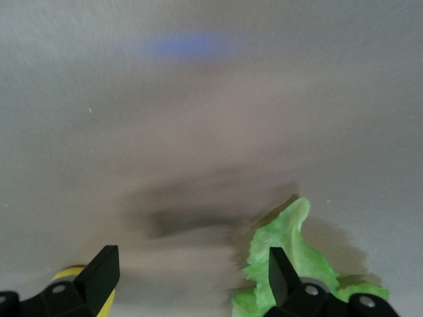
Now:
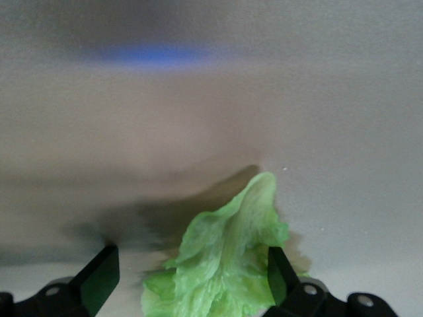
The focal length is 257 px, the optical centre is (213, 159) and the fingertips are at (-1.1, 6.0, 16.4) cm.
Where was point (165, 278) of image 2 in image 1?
[249, 294]
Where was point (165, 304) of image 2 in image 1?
[251, 315]
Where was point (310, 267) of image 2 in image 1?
[381, 285]
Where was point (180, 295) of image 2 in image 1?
[262, 308]
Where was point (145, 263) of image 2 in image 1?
[230, 281]
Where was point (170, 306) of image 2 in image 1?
out of view
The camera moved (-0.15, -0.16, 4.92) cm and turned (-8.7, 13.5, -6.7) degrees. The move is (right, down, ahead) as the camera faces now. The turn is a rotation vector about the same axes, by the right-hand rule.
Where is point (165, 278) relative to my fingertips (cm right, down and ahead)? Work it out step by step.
In image 1: (249, 294)
Lens distortion: small
Corrected for the turn = (249, 294) rotated by (8.7, -13.5, 6.7) degrees = (175, 247)
Disparity in y = 247 - 278 = -31 px
Pixels from centre = 247 - 159 = 88 px
Depth = (focal length * move down - pixels from centre * move ahead) / disparity = (257 * (-0.16) - 88 * 4.92) / (-31) = (-41.12 - 432.96) / (-31) = -474.08 / (-31) = 15.3 cm
Right of the camera = (x - centre x) * depth / focal length = (165 - 213) * 15.3 / 257 = -2.9 cm
Down from the camera = (y - centre y) * depth / focal length = (278 - 159) * 15.3 / 257 = 7.1 cm
Offset = (right, down, depth) - fingertips = (-2.9, 7.1, 15.3) - (-1.1, 6.0, 16.4) = (-1.8, 1.1, -1.1) cm
Between the fingers? maybe
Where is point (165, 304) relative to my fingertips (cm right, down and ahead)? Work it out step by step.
In image 1: (251, 315)
Lens distortion: small
Corrected for the turn = (251, 315) rotated by (8.7, -13.5, 6.7) degrees = (175, 265)
Disparity in y = 265 - 304 = -39 px
Pixels from centre = 265 - 159 = 106 px
Depth = (focal length * move down - pixels from centre * move ahead) / disparity = (257 * (-0.16) - 106 * 4.92) / (-39) = (-41.12 - 521.52) / (-39) = -562.64 / (-39) = 14.4 cm
Right of the camera = (x - centre x) * depth / focal length = (165 - 213) * 14.4 / 257 = -2.7 cm
Down from the camera = (y - centre y) * depth / focal length = (304 - 159) * 14.4 / 257 = 8.1 cm
Offset = (right, down, depth) - fingertips = (-2.7, 8.1, 14.4) - (-1.1, 6.0, 16.4) = (-1.6, 2.1, -2.0) cm
Between the fingers? no
